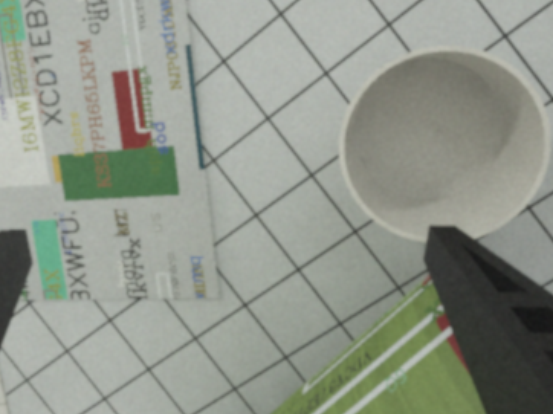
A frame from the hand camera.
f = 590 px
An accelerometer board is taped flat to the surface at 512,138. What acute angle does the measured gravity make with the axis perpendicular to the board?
85°

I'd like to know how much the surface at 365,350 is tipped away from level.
88°

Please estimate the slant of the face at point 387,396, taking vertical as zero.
25°

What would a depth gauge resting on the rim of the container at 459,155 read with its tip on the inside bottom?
1.1 inches

